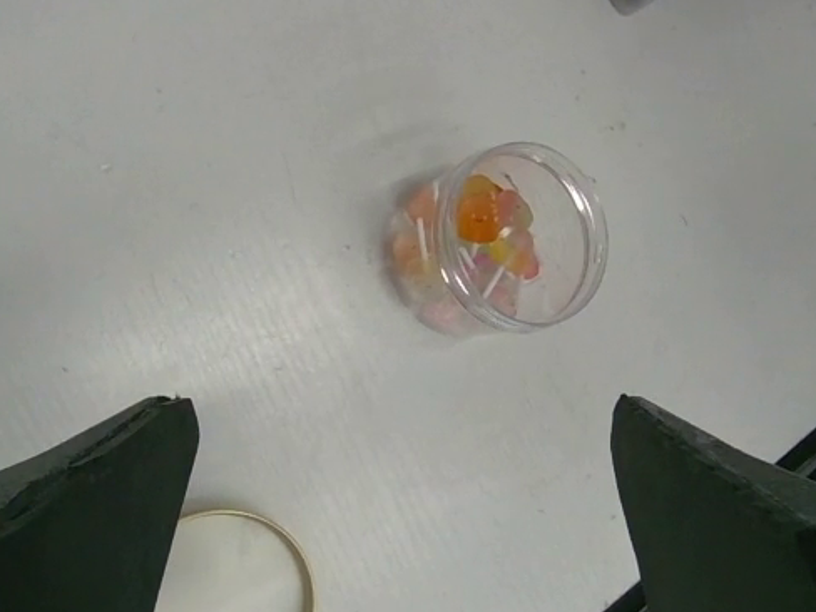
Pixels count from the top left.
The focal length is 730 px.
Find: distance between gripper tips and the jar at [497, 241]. 198mm
